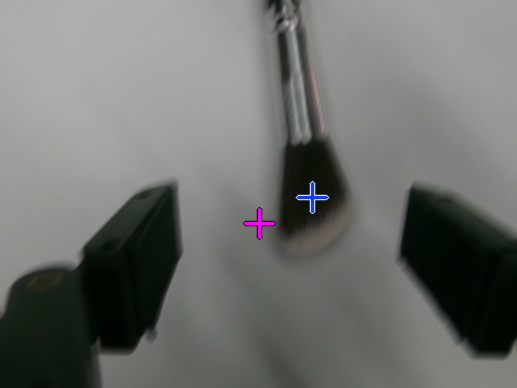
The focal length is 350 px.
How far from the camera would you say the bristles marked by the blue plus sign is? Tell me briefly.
4.2 inches from the camera.
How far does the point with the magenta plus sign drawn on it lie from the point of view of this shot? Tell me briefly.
Looks like 4.9 inches.
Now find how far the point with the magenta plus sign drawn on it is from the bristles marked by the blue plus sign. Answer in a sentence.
It's about 1.0 inches.
